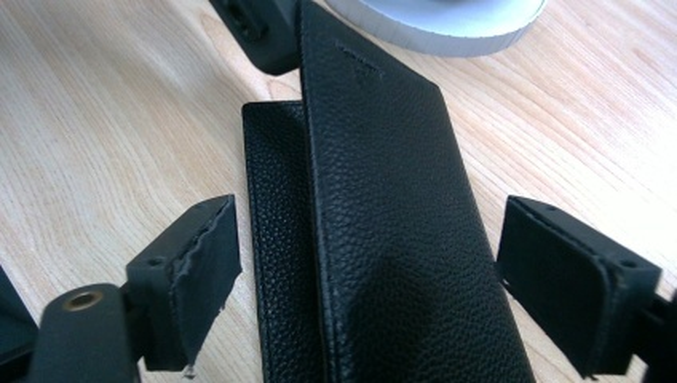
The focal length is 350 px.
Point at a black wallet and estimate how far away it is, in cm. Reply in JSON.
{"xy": [384, 310], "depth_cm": 9.6}
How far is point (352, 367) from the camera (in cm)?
8.5
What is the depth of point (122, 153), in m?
0.149
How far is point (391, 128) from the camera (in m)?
0.130
